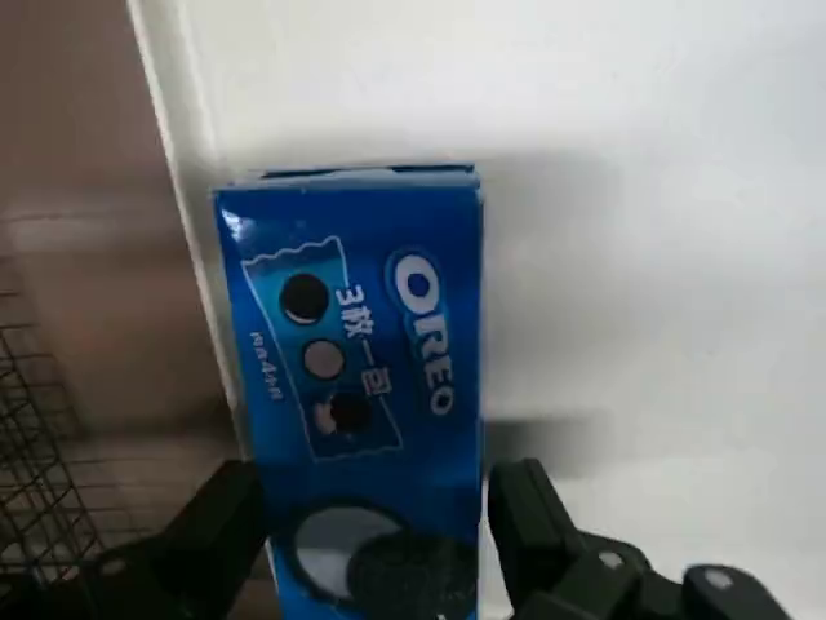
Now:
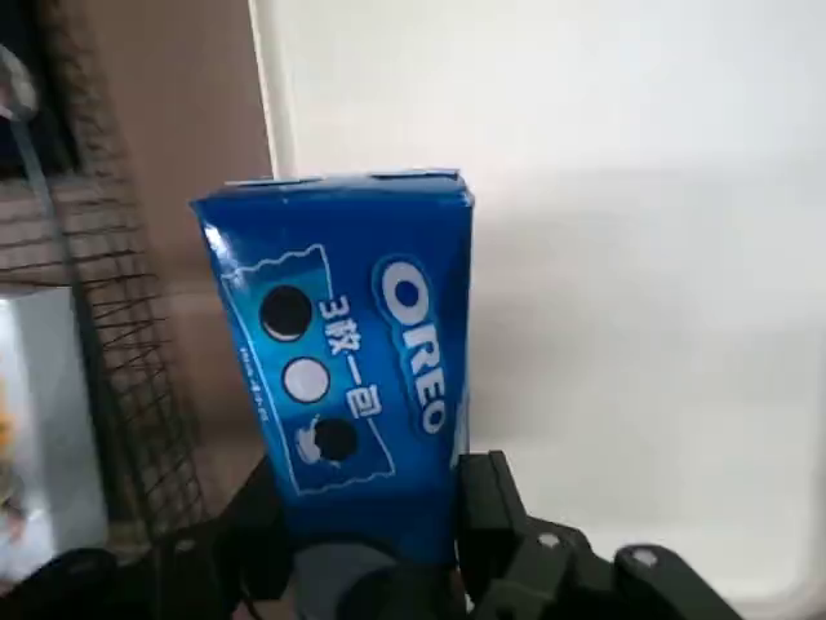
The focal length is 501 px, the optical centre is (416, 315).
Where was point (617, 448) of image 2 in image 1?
[677, 436]
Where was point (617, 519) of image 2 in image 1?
[669, 529]
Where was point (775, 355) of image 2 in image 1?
out of view
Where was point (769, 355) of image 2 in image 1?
out of view
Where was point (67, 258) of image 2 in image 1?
out of view
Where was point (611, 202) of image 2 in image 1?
[698, 56]
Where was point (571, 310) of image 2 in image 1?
[622, 237]
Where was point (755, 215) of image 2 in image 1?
out of view
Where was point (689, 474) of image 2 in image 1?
[776, 470]
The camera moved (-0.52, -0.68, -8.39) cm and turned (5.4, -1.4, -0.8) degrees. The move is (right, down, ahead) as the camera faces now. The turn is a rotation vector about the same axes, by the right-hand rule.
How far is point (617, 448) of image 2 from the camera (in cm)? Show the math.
In image 1: (677, 436)
Lens distortion: small
With the camera's turn undone = (677, 436) rotated by (-5.4, 1.4, 0.8) degrees = (698, 493)
Shift in x = 698 - 617 = 81 px
Pixels from centre = 698 - 416 = 282 px
Depth = (focal length · move right - pixels from centre · move ahead) / shift = (501 · (-0.52) - 282 · (-8.39)) / 81 = (-260.52 - (-2365.98)) / 81 = 2105.46 / 81 = 26.0 cm
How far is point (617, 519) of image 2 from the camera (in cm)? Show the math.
In image 1: (669, 529)
Lens distortion: small
With the camera's turn undone = (669, 529) rotated by (-5.4, 1.4, 0.8) degrees = (694, 595)
Shift in x = 694 - 617 = 77 px
Pixels from centre = 694 - 416 = 278 px
Depth = (focal length · move right - pixels from centre · move ahead) / shift = (501 · (-0.52) - 278 · (-8.39)) / 77 = (-260.52 - (-2332.42)) / 77 = 2071.9 / 77 = 26.9 cm
